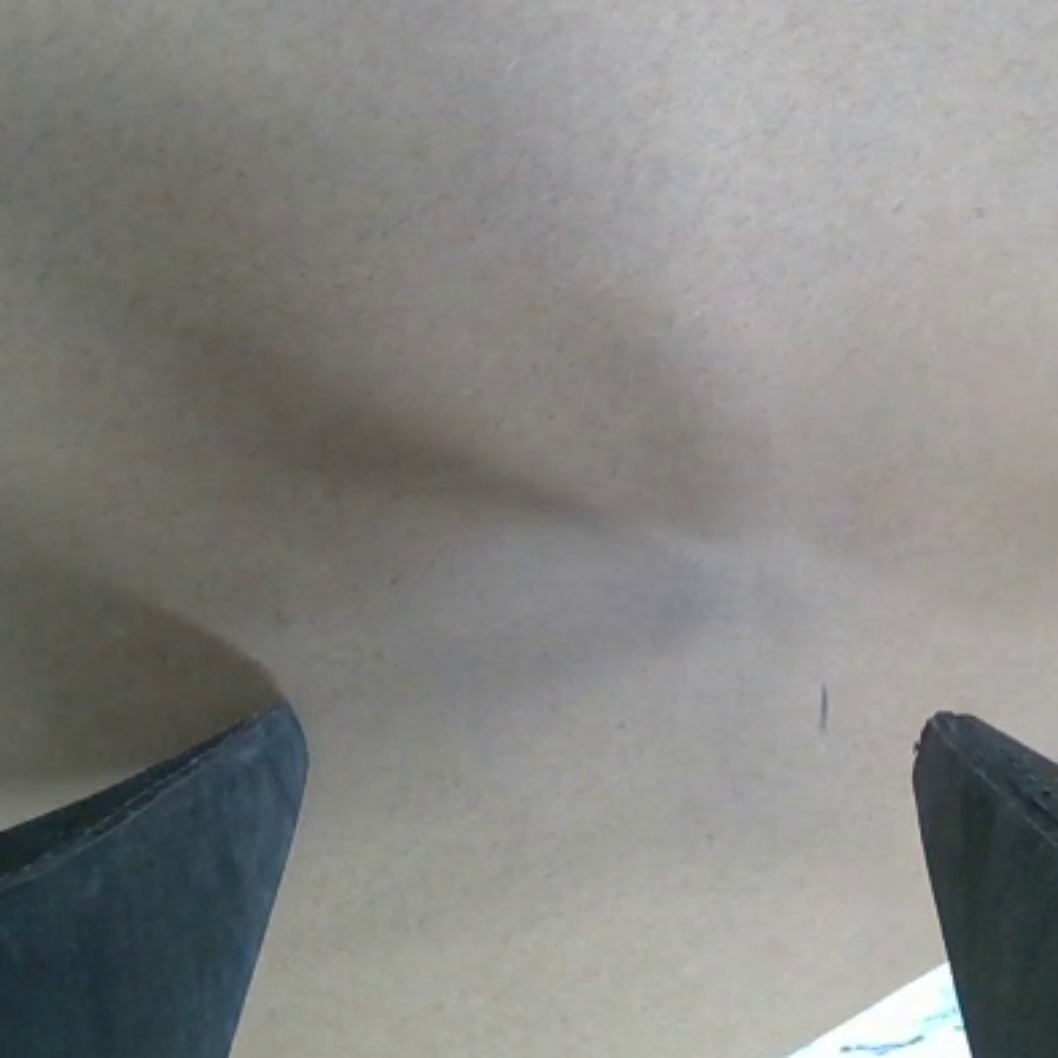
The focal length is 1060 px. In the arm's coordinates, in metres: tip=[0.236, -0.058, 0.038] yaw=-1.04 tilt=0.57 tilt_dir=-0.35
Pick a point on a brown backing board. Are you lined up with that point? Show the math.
Brown backing board: pixel (666, 372)
Where the gripper would land: (546, 650)
Gap right in the picture ~ 0.020 m
Gap up in the picture ~ 0.044 m
Picture right, in the arm's axes = (cos(yaw), sin(yaw)) = (cos(-1.04), sin(-1.04)) = (0.506, -0.862)
Picture up, in the arm's axes = (-sin(yaw), cos(yaw)) = (0.862, 0.506)
Move = gap right * picture right + gap up * picture up = 0.020 * (0.506, -0.862) + 0.044 * (0.862, 0.506) = (0.048, 0.005) m
Goal = tip + move = (0.236, -0.058) + (0.048, 0.005) = (0.284, -0.053) m
Length of the move = sqrt(0.048**2 + 0.005**2) = 0.048 m
Lined up (within 0.02 m)? 0.048 >= 0.02, so no
